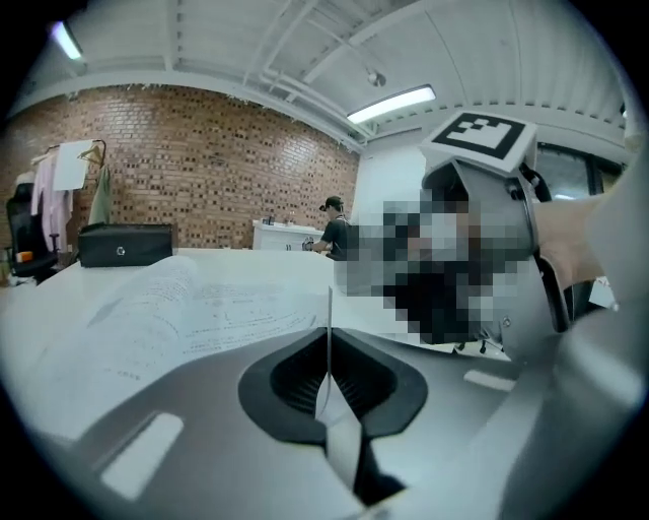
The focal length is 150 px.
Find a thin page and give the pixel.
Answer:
(329, 321)

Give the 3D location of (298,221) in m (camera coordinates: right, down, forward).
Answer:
(-0.436, -0.525, 2.349)

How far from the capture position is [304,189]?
2.264 m

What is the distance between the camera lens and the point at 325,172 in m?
2.395

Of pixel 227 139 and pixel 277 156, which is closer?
pixel 227 139

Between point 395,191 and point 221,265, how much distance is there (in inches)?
101.24

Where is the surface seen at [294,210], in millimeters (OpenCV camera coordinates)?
(-486, -681, 2260)

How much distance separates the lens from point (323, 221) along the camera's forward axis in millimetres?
2647

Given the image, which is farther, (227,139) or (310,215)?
(310,215)

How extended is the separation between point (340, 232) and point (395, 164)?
1.880m

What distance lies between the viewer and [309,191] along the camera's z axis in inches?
91.75

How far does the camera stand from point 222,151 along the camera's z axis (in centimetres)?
143.8

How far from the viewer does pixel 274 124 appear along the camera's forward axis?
1688 millimetres

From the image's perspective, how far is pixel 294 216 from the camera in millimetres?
2284

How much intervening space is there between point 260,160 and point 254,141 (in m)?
0.278

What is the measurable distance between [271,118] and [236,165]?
0.852m

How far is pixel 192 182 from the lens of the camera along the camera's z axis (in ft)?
4.384

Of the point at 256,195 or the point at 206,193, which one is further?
the point at 256,195
